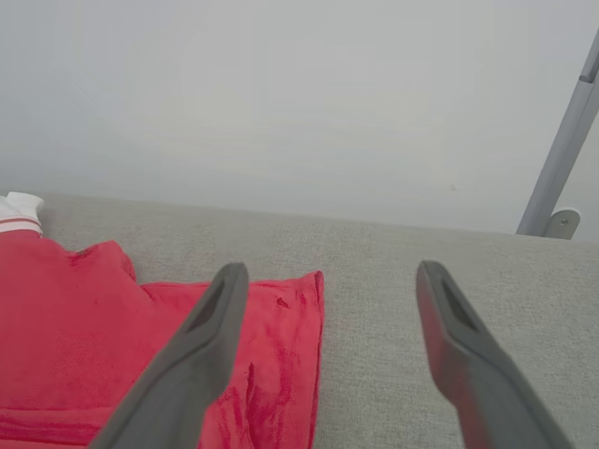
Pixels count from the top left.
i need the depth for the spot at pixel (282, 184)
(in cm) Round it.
~58 cm
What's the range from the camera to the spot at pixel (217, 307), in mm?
~92 mm
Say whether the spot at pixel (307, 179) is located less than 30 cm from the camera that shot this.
No
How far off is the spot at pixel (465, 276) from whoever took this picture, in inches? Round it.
~14 in
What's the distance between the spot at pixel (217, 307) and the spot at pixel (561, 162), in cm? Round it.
~65 cm
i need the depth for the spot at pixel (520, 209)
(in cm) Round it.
~56 cm
